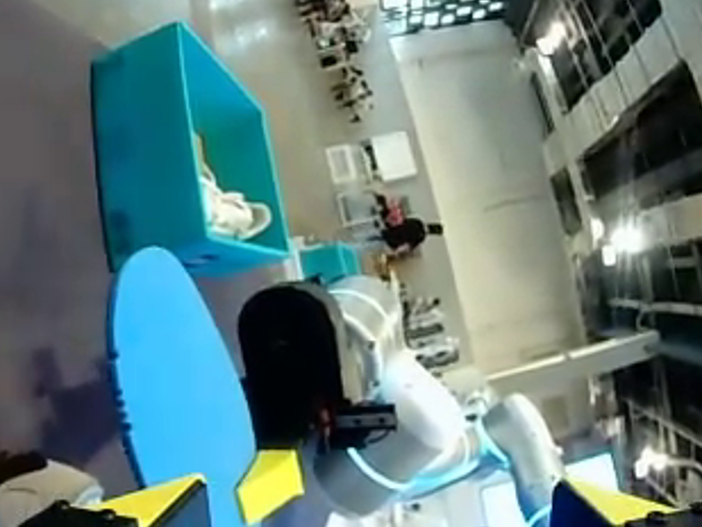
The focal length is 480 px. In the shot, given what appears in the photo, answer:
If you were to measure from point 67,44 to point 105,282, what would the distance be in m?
0.31

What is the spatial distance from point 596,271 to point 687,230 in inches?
95.16

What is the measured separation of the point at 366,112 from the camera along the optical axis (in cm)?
774.6

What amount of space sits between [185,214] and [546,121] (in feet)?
28.16

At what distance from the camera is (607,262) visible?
7.46m

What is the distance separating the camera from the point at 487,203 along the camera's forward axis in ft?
26.08

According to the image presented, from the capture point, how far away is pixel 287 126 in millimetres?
5146

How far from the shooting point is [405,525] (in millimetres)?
3925

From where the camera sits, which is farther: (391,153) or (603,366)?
(391,153)

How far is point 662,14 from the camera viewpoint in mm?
4486

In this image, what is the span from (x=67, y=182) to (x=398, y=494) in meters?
0.51

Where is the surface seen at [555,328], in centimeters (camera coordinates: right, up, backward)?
(353.5, -109.3, -773.8)

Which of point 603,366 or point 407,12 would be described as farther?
point 407,12

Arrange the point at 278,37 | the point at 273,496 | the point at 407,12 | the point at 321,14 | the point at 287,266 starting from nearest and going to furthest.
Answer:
the point at 273,496 < the point at 287,266 < the point at 278,37 < the point at 321,14 < the point at 407,12

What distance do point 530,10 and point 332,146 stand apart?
478.2cm

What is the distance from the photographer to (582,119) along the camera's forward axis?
7270 millimetres

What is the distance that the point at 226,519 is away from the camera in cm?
18.8

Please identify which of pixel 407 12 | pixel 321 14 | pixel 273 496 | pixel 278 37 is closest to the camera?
pixel 273 496

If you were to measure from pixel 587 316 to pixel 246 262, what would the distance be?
316.27 inches

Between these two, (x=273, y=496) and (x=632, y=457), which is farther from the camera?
(x=632, y=457)

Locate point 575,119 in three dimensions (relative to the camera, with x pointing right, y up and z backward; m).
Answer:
(3.866, 2.604, -7.491)

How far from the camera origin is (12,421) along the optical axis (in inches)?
12.31

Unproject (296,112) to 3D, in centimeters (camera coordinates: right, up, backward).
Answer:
(-69.7, 188.8, -577.6)
